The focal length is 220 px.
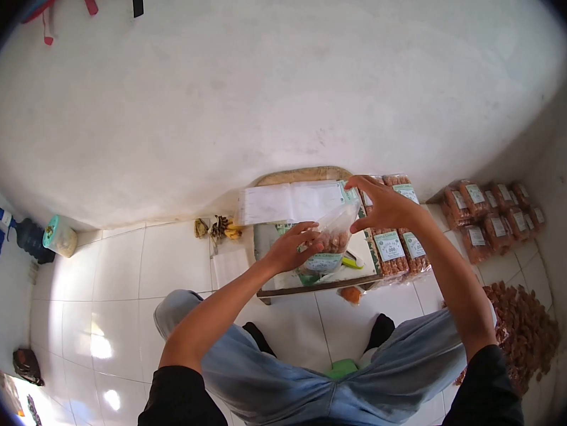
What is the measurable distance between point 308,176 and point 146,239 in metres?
0.881

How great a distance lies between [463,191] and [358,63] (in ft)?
2.544

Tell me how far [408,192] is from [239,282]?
0.691 m

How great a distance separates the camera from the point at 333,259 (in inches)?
21.15

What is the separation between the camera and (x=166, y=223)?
1.016 meters

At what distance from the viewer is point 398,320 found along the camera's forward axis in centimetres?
64.7

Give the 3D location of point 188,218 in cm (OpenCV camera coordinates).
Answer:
(-46.3, 2.4, 98.5)

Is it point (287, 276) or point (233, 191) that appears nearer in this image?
point (287, 276)

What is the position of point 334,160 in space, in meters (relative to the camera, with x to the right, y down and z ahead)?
(0.181, -0.189, 0.751)

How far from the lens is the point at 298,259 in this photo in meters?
0.465

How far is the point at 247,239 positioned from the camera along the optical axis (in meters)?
0.915

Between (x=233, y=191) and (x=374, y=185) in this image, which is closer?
(x=374, y=185)

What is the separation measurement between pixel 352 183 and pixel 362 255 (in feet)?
1.086

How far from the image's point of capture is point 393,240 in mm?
687

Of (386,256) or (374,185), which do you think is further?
(386,256)

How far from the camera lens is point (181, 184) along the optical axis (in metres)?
0.820

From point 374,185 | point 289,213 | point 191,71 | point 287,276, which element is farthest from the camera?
point 289,213

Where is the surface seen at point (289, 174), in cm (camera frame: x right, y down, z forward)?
(2.2, -14.0, 78.6)

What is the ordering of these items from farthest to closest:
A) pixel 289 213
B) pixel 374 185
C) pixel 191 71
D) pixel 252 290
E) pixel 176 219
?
1. pixel 176 219
2. pixel 289 213
3. pixel 191 71
4. pixel 252 290
5. pixel 374 185

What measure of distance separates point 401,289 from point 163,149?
3.401ft

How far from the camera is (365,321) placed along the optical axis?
676 millimetres

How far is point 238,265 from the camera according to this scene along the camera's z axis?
85.3 cm

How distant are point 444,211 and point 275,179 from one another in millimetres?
823
